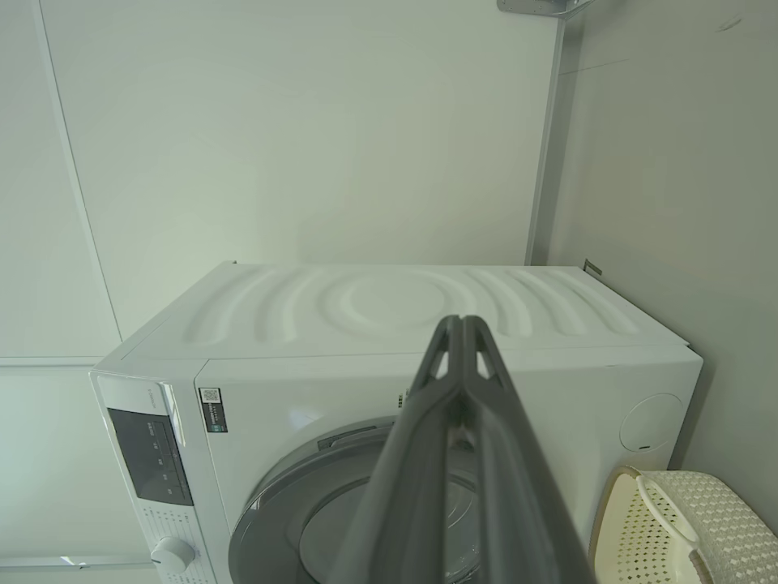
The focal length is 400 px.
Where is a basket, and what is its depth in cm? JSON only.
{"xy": [680, 528], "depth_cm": 43.8}
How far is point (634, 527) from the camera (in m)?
0.562
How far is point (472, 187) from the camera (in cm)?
97.1
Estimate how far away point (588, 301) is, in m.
0.685
